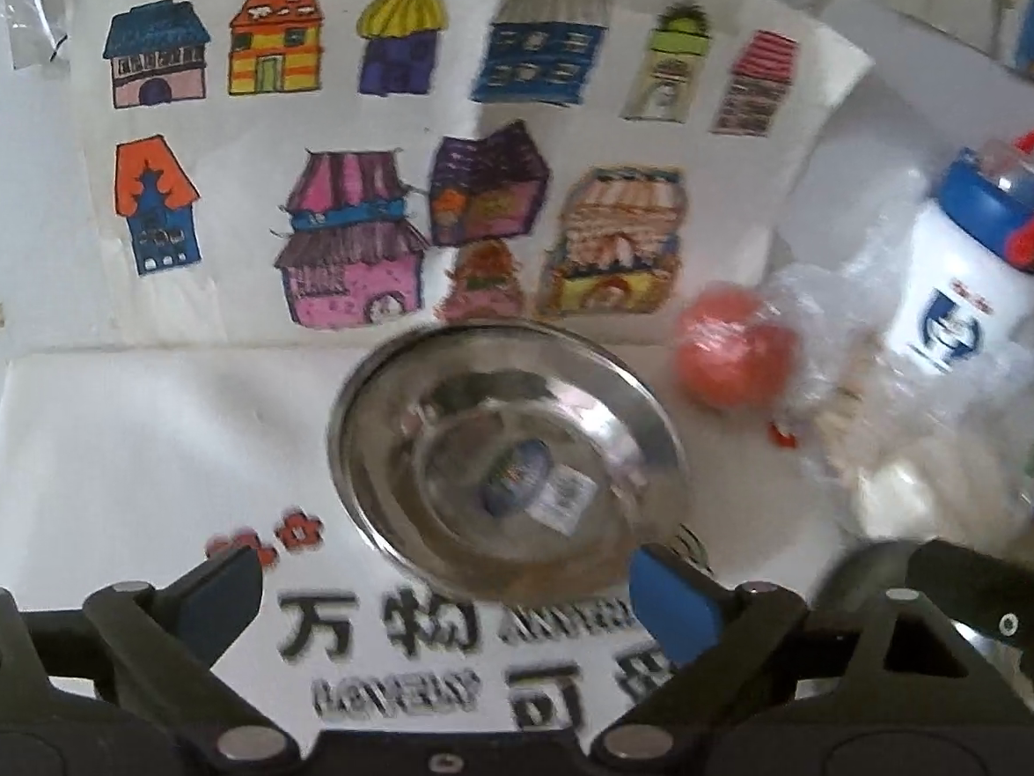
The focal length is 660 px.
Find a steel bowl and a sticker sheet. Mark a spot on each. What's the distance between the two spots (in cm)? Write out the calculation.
Steel bowl: at (500, 457), depth ~ 31.5 cm
Sticker sheet: at (348, 131), depth ~ 27.6 cm
Gap in the image plane ~ 16.3 cm
Depth gap = 31.5 - 27.6 = 3.9 cm
Distance = sqrt(gap in the image plane**2 + depth gap**2) = sqrt(16.3**2 + 3.9**2) = 16.8 cm
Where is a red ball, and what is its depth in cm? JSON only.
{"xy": [735, 358], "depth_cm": 31.5}
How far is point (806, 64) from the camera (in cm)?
26.3
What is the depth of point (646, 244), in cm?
34.3
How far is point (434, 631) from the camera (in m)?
0.262
